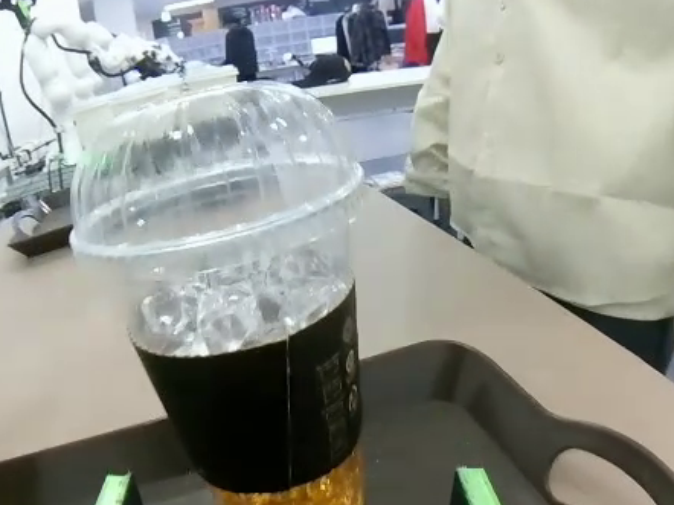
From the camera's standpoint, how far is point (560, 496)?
0.214 meters

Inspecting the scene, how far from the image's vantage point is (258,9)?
18.717 ft

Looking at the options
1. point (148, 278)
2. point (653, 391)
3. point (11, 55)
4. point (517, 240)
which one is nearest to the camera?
point (148, 278)

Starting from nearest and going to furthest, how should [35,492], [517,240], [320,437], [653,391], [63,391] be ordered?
[320,437] < [35,492] < [653,391] < [63,391] < [517,240]

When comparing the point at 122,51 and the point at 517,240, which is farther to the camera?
the point at 122,51

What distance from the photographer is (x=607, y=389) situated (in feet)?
0.919

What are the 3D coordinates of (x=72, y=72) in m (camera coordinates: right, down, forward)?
(-1.246, -0.874, 2.323)

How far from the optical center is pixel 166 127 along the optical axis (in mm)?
145

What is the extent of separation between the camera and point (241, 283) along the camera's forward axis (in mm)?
144

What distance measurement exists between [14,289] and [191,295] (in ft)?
1.836

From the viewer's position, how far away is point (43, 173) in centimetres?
231.8

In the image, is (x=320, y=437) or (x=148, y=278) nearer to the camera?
(x=148, y=278)

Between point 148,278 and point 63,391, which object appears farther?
point 63,391

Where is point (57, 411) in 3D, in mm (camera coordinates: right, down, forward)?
(-195, 105, 337)

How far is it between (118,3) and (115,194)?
6185 millimetres

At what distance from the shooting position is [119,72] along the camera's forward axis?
7.899ft

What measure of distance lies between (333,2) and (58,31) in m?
4.304

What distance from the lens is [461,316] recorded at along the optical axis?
38.1 centimetres

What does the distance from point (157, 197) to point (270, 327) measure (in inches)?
1.83

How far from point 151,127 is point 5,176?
9.160 feet

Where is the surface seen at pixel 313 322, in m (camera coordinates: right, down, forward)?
(-0.007, 0.019, 0.153)

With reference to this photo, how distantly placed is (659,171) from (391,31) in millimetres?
6753

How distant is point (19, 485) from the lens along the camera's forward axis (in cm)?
24.3
